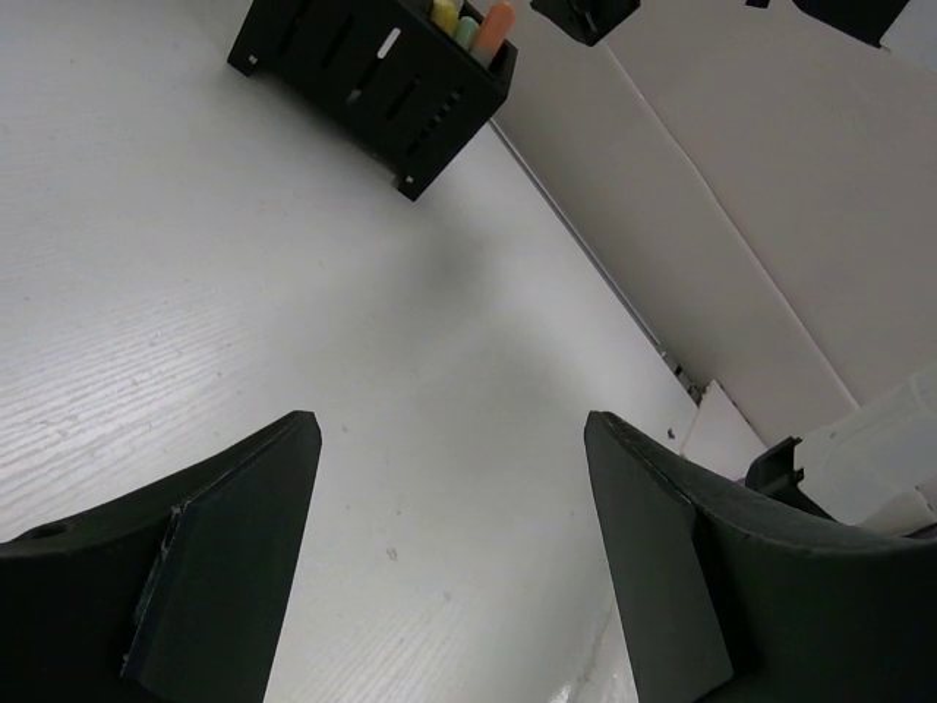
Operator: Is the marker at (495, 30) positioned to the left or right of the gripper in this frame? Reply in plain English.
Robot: The answer is right.
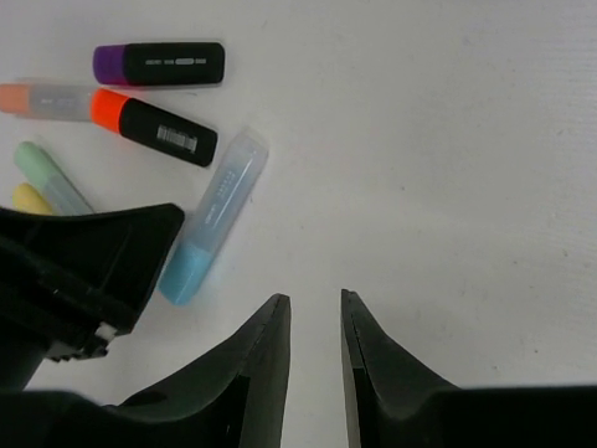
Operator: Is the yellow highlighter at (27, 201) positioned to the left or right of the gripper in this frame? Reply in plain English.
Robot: The answer is left.
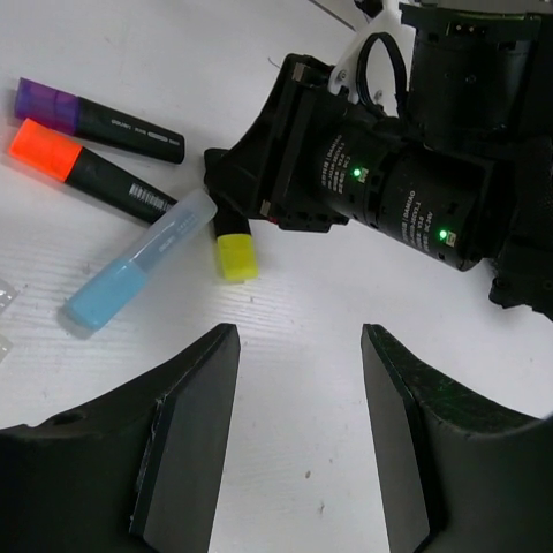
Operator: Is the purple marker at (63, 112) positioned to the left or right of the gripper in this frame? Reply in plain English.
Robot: The answer is left.
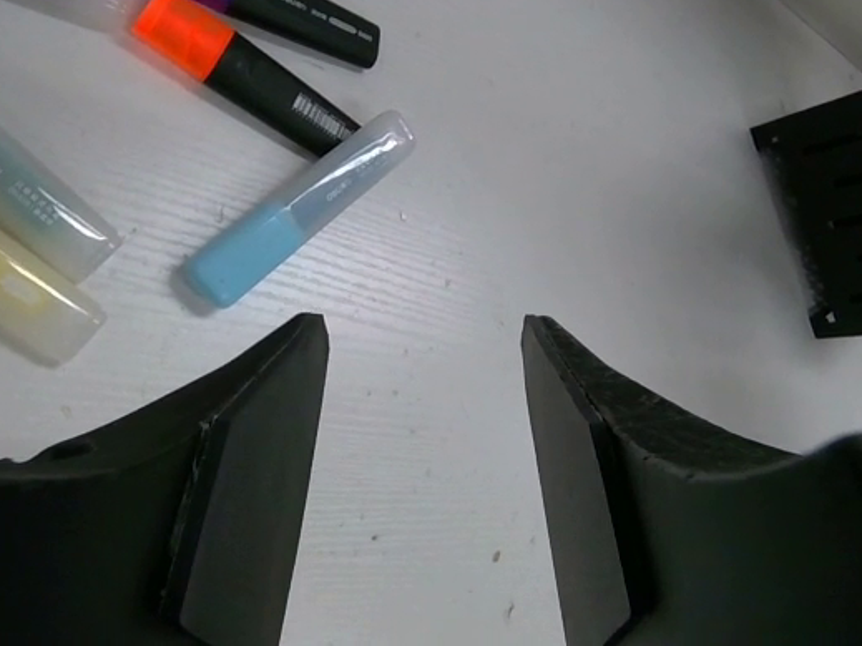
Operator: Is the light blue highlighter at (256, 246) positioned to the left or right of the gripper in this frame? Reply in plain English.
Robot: The answer is left.
